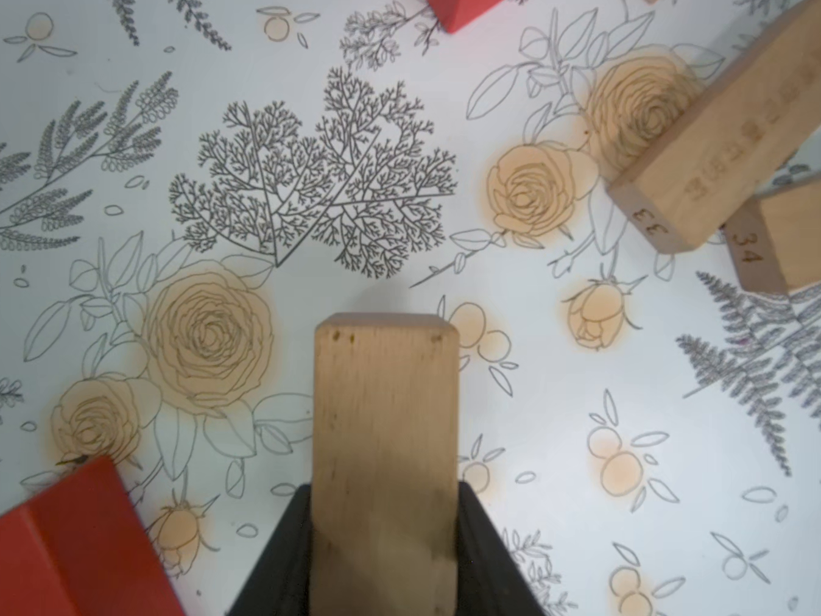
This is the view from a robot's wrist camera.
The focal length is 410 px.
Query: Could you tell me the side and height adjustment to line the gripper up with the plain wooden block at (385,359)? Answer in inches.
Result: right by 0.1 in; up by 1.4 in
Query: From fingertips to the red block at (60,573), what's the distance? Answer in inches.
Result: 3.0 in
